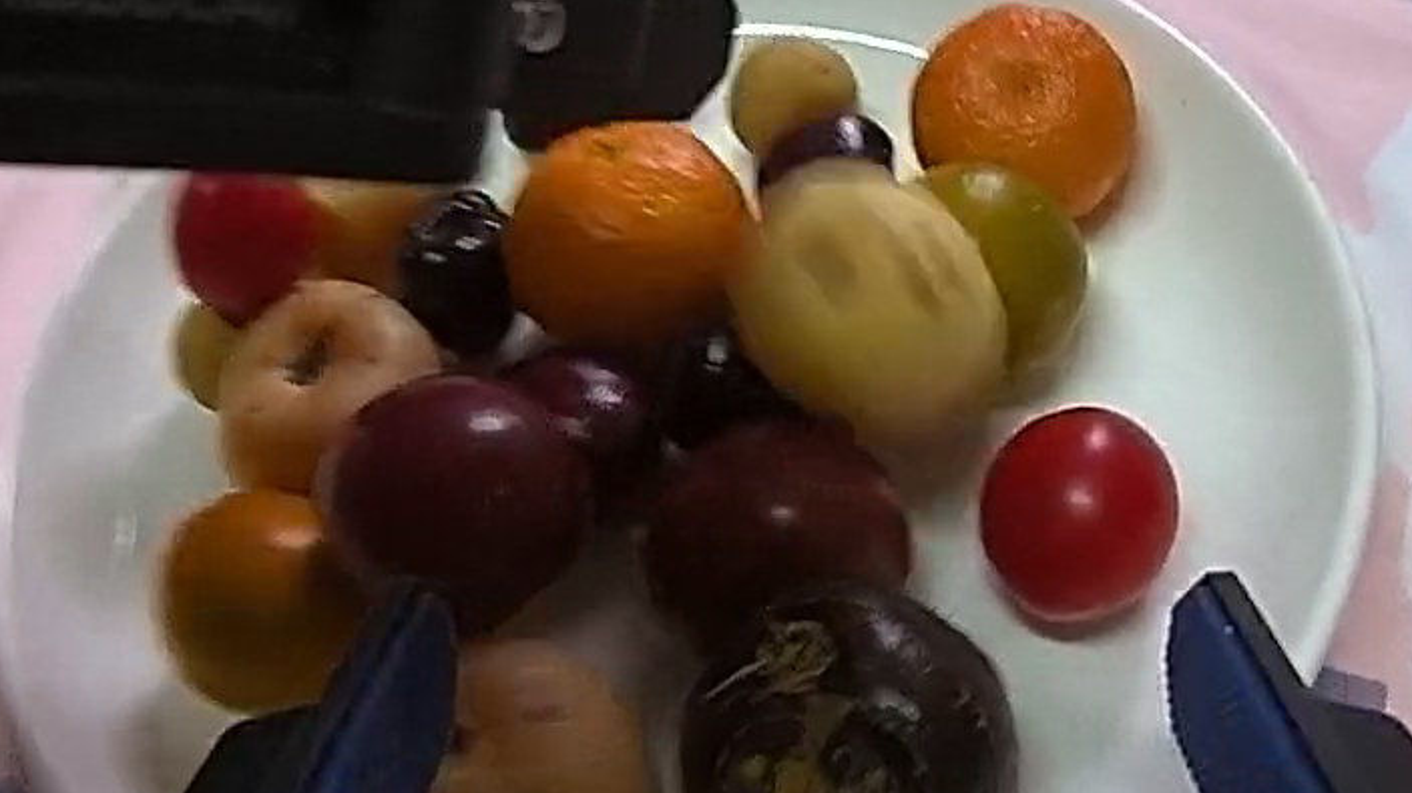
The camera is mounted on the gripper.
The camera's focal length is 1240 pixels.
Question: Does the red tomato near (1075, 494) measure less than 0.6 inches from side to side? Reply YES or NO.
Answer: NO.

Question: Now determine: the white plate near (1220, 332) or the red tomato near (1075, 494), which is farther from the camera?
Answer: The white plate.

